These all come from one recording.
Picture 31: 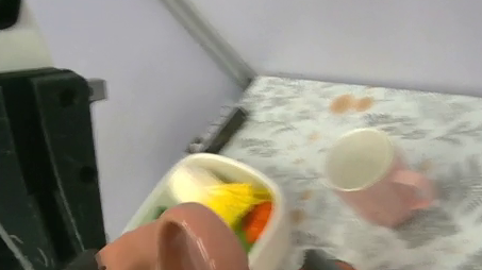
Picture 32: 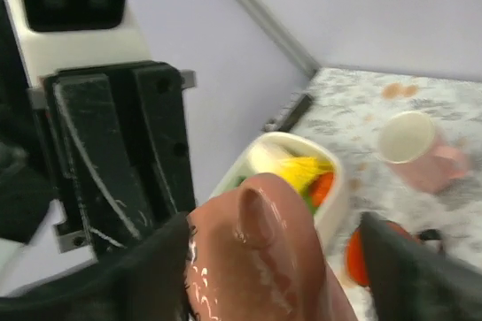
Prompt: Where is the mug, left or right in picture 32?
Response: Right

